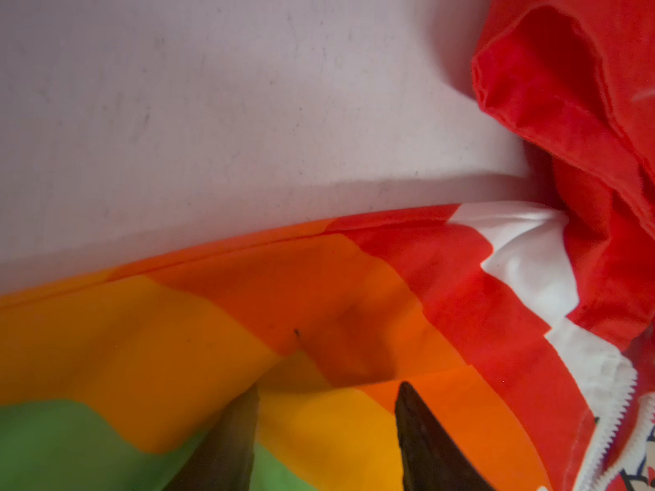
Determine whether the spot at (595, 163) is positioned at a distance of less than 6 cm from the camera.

No.

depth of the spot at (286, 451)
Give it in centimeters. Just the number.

9.6

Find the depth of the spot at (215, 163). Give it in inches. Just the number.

3.4

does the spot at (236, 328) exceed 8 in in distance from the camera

No.

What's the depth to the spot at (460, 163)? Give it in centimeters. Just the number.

11.5

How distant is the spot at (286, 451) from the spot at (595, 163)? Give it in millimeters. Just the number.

147

